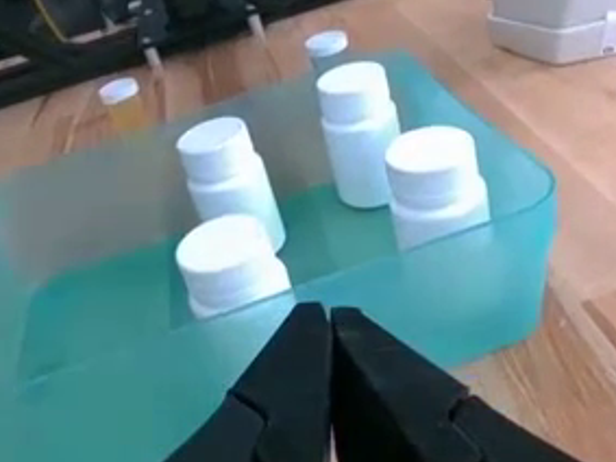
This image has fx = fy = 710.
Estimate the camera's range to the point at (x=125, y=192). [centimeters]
Around 40.1 cm.
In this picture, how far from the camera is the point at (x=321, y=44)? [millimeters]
Somewhere near 454 mm.
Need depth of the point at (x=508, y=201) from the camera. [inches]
Its depth is about 11.6 in.
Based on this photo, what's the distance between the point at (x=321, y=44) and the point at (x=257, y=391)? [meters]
About 0.403 m apart.
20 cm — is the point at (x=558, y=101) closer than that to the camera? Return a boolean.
False
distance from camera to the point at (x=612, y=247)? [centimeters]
About 32.8 cm.
